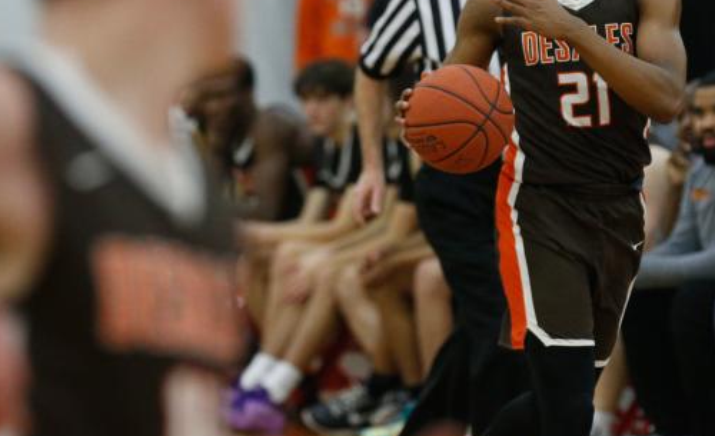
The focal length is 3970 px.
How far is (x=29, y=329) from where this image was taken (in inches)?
170

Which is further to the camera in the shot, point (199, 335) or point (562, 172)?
point (562, 172)

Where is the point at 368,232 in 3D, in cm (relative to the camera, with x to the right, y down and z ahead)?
(5, 7, 1949)

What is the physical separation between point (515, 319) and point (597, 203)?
389 millimetres

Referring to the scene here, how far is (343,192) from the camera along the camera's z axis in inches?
794

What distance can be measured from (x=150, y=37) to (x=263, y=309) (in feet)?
52.2

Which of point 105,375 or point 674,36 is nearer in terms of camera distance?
point 105,375

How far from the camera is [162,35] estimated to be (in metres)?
4.48

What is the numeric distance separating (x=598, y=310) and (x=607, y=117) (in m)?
0.54

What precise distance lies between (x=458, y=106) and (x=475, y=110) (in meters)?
0.05

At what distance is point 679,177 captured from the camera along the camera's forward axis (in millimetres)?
17036

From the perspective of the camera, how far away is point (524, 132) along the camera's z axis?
438 inches

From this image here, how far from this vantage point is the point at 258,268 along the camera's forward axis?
797 inches

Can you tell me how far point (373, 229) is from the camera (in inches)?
766

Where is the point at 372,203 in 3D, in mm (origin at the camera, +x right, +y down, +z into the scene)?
(51, -49, 13582)

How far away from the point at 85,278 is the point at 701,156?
481 inches

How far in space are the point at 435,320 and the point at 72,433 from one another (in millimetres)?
13975

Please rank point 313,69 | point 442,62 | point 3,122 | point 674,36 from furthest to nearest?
point 313,69
point 442,62
point 674,36
point 3,122

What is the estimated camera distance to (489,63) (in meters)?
12.6

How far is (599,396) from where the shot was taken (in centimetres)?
1698

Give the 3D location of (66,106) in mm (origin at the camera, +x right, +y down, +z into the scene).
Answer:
(-321, -123, 4377)

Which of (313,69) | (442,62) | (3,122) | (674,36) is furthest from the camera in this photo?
(313,69)

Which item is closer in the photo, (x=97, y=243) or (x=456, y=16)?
(x=97, y=243)
